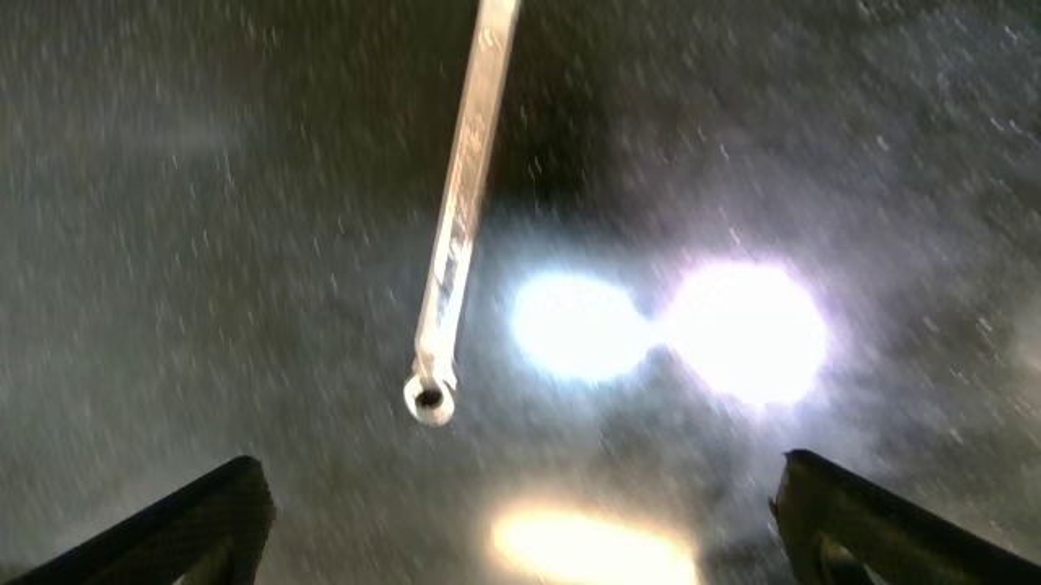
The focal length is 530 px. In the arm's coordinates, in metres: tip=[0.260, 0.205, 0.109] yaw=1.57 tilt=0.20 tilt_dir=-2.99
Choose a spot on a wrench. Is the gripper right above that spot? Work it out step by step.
Wrench: at (431, 382)
Spot straight below the gripper: (536, 319)
Gap right in the image ~ -0.040 m
Gap up in the image ~ -0.027 m
Image right, in the arm's axes = (cos(yaw), sin(yaw)) = (cos(1.57), sin(1.57)) = (0.001, 1.000)
Image up, in the arm's axes = (-sin(yaw), cos(yaw)) = (-1.000, 0.001)
Move = gap right * image right + gap up * image up = -0.040 * (0.001, 1.000) + (-0.027) * (-1.000, 0.001) = (0.027, -0.040) m
Target = tip + move = (0.260, 0.205) + (0.027, -0.040) = (0.287, 0.165) m
Distance to move = sqrt(0.027**2 + (-0.040)**2) = 0.048 m
Lined up (within 0.02 m)? 0.048 >= 0.02, so no
